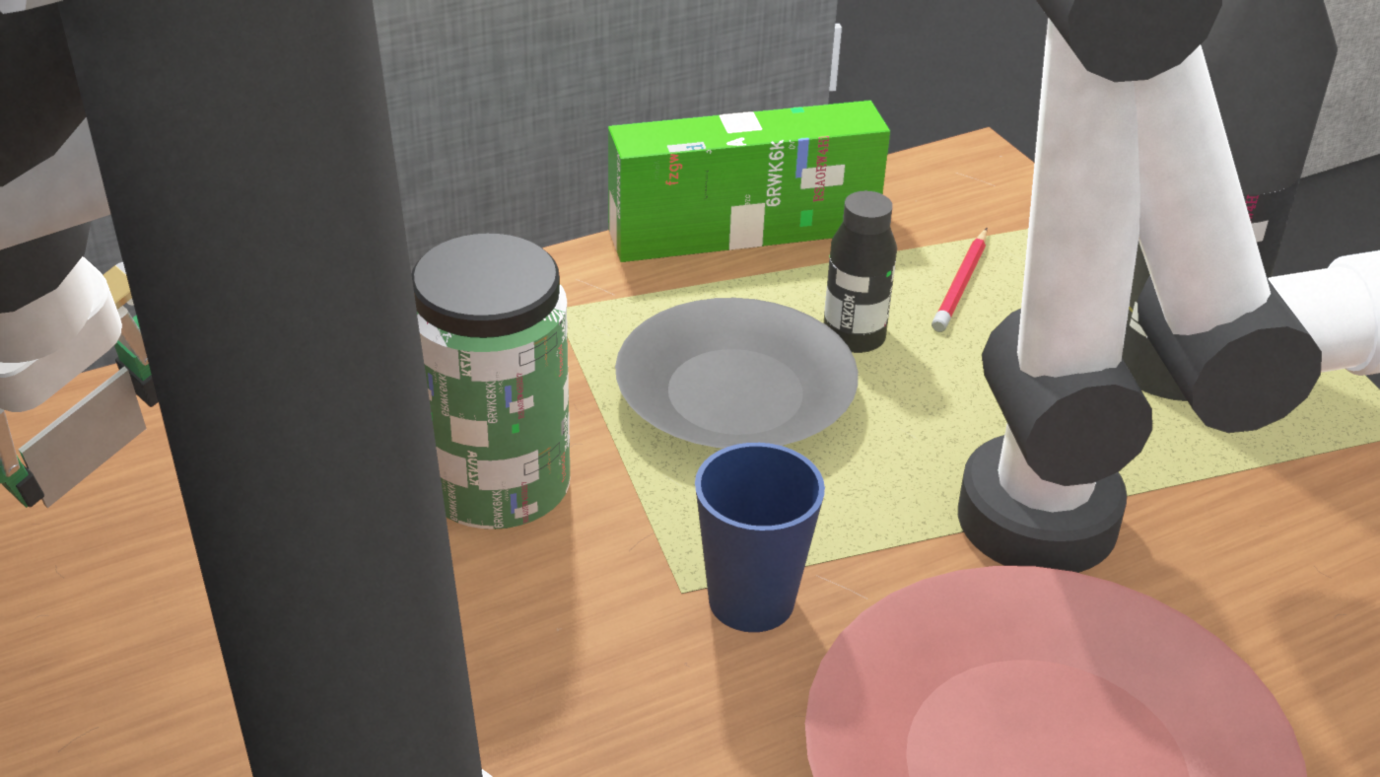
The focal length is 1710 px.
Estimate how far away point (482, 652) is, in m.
0.909
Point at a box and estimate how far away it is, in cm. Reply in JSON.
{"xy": [740, 178], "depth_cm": 117.0}
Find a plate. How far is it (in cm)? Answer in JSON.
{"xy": [736, 373], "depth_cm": 109.1}
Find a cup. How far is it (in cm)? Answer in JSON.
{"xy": [756, 555], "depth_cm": 87.7}
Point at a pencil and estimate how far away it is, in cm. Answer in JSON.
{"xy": [959, 283], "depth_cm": 116.5}
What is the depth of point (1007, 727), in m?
0.874
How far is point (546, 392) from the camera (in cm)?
93.0
